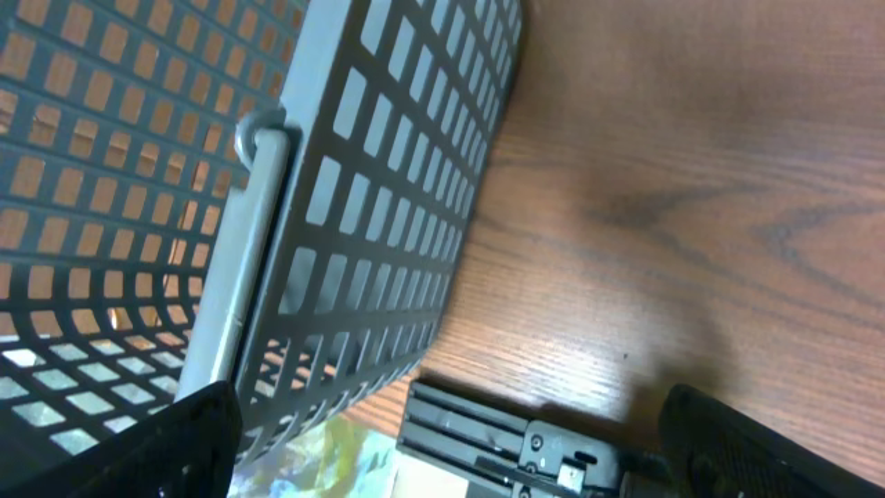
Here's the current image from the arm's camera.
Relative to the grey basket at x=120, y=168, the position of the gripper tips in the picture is lower.
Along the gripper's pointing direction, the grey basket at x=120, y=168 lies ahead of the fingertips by 22.3 centimeters.
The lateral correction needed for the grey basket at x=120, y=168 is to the left.
